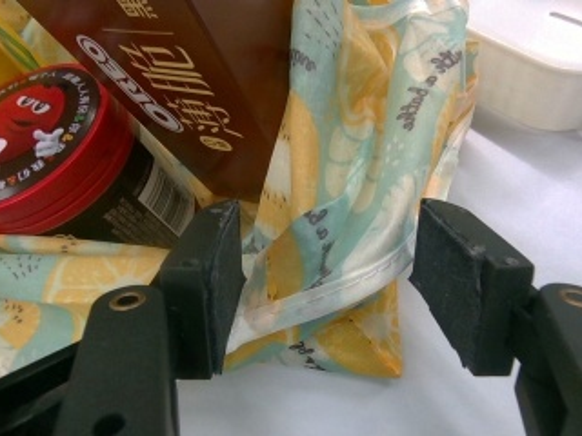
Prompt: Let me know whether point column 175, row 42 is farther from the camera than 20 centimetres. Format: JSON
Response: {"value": false}

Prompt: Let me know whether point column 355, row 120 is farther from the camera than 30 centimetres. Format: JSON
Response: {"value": false}

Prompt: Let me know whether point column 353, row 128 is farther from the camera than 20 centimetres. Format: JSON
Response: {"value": false}

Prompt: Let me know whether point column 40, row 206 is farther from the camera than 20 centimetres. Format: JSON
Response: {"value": false}

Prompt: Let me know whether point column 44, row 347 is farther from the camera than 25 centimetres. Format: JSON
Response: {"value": false}

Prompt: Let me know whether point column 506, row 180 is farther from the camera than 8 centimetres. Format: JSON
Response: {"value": true}

